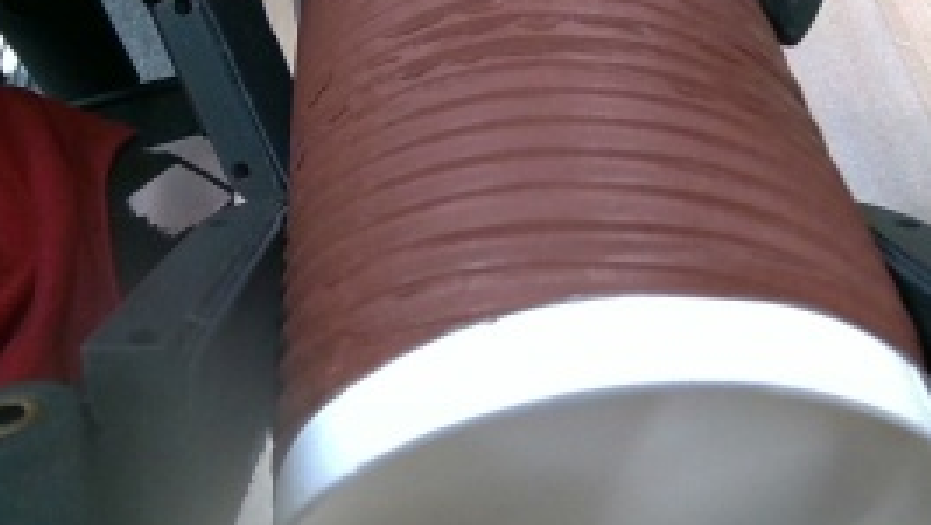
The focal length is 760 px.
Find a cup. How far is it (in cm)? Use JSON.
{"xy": [568, 215], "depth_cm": 5.8}
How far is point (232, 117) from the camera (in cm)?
11.7
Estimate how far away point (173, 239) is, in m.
0.300
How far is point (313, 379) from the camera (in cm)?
6.1
